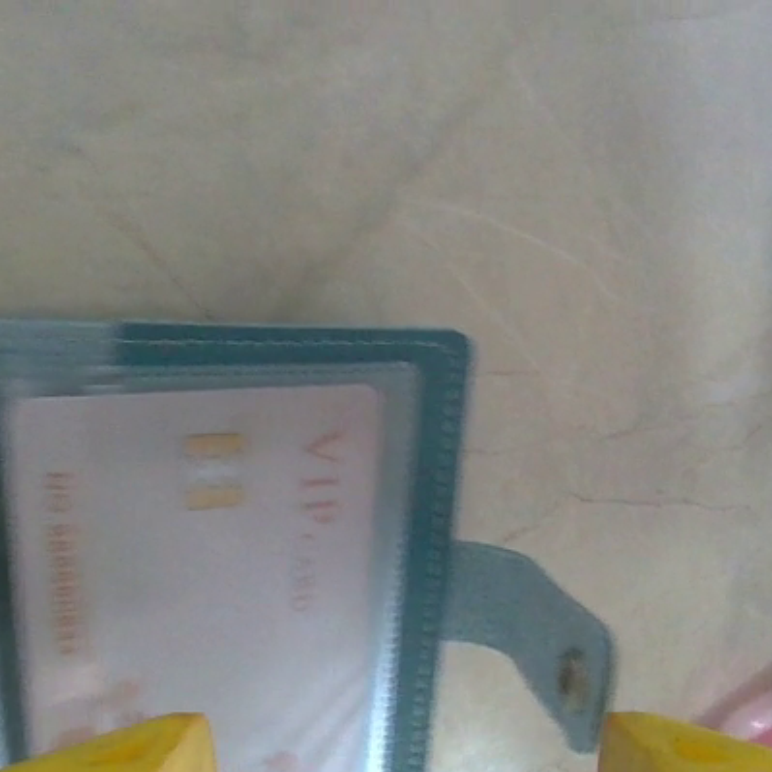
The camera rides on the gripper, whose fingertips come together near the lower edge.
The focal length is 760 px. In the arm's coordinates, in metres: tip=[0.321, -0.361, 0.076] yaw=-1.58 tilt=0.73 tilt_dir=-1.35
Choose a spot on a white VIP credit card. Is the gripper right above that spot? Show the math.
White VIP credit card: at (198, 581)
Going straight down, the gripper lands at: (234, 629)
Gap right in the image ≈ -0.005 m
Gap up in the image ≈ 0.010 m
Image right, in the arm's axes = (cos(yaw), sin(yaw)) = (cos(-1.58), sin(-1.58)) = (-0.009, -1.000)
Image up, in the arm's axes = (-sin(yaw), cos(yaw)) = (1.000, -0.009)
Move = gap right × image right + gap up × image up = -0.005 × (-0.009, -1.000) + 0.010 × (1.000, -0.009) = (0.010, 0.005) m
New position = tip + move = (0.321, -0.361) + (0.010, 0.005) = (0.331, -0.356) m
Length of the move = √(0.010² + 0.005²) = 0.011 m
Lined up (within 0.02 m)? 0.011 < 0.02, so yes
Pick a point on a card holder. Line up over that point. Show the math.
Card holder: at (440, 581)
Going straight down, the gripper lands at: (234, 629)
Gap right in the image ≈ 0.039 m
Gap up in the image ≈ -0.002 m
Image right, in the arm's axes = (cos(yaw), sin(yaw)) = (cos(-1.58), sin(-1.58)) = (-0.009, -1.000)
Image up, in the arm's axes = (-sin(yaw), cos(yaw)) = (1.000, -0.009)
Move = gap right × image right + gap up × image up = 0.039 × (-0.009, -1.000) + (-0.002) × (1.000, -0.009) = (-0.002, -0.039) m
New position = tip + move = (0.321, -0.361) + (-0.002, -0.039) = (0.319, -0.400) m
Length of the move = √((-0.002)² + (-0.039)²) = 0.039 m
Already lined up (within 0.02 m)? 0.039 ≥ 0.02, so no
